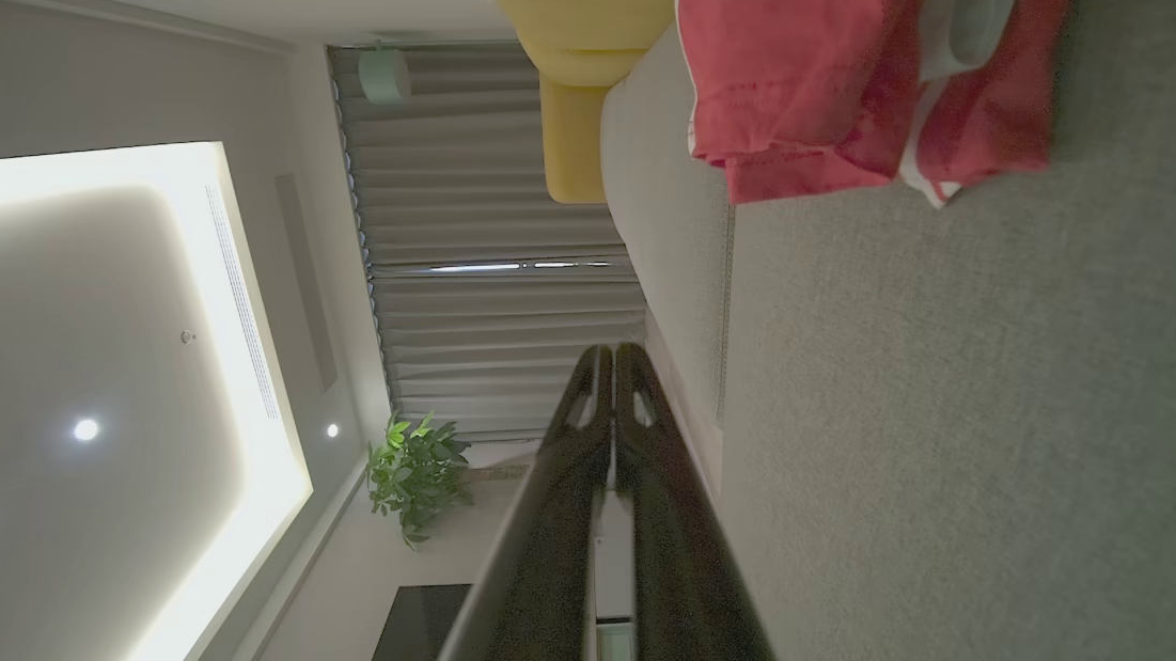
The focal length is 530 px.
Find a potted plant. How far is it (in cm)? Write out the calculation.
Location: (416, 465)
Endpoints: (368, 485), (462, 477)
Size in the image = sqrt((462 - 368)^2 + (485 - 477)^2) = 94 px
True size: about 57.7 cm
Depth = focal length * true size / size in the image = 530 * 57.7 / 94 = 325.3 cm
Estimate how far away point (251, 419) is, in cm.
279.7
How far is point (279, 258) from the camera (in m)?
3.15
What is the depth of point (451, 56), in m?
3.29
